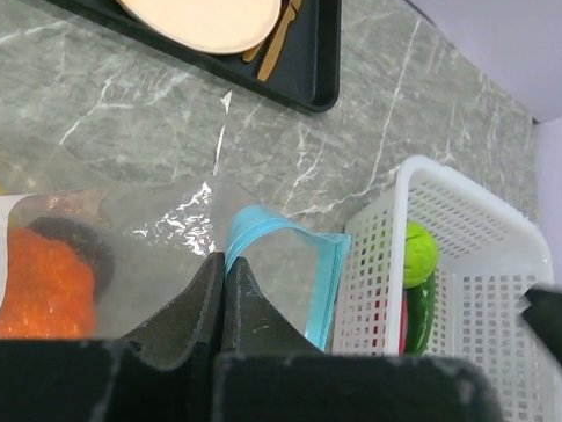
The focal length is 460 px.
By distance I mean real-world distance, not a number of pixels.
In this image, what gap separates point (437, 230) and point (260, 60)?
0.868 ft

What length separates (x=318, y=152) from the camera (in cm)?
48.6

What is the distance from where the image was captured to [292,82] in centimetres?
48.4

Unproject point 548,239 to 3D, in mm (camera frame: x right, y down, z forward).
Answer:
(455, 48, 800)

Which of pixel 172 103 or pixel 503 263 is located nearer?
pixel 172 103

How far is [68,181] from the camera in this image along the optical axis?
320mm

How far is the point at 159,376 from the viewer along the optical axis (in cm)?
4.1

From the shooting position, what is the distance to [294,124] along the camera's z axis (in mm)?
474

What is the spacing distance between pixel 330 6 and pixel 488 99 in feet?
1.194

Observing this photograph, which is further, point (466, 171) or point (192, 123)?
point (466, 171)

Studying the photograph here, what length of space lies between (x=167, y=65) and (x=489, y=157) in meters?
0.532

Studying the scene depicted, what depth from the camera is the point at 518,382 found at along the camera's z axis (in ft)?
1.625

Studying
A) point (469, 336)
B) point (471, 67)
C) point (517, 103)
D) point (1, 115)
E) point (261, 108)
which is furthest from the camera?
point (517, 103)

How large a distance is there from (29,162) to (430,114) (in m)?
0.515

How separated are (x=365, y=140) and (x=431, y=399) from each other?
524mm

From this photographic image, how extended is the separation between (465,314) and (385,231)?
0.753 feet

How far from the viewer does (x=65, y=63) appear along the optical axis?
0.336 metres

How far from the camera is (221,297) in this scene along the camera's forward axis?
110mm

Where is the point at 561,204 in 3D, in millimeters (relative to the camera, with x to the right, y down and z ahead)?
(476, -11, 801)

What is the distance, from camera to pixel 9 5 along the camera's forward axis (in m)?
0.319

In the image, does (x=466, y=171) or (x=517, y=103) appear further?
(x=517, y=103)

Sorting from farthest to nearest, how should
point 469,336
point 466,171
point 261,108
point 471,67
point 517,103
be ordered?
point 517,103
point 471,67
point 466,171
point 469,336
point 261,108

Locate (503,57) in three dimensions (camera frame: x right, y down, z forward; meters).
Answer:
(0.354, -0.245, 0.745)
